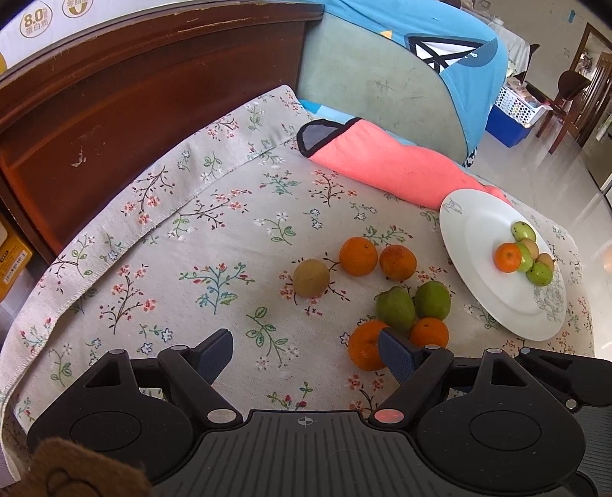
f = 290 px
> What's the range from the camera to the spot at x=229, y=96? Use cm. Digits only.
29.7
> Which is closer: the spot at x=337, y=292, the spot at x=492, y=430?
spot at x=492, y=430
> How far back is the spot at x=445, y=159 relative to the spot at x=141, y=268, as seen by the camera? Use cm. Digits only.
12.3
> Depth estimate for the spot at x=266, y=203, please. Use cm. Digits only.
26.8
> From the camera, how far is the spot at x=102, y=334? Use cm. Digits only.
17.4
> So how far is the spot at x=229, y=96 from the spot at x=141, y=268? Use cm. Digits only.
22.9
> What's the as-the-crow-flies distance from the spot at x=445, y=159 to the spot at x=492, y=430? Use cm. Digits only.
36.7
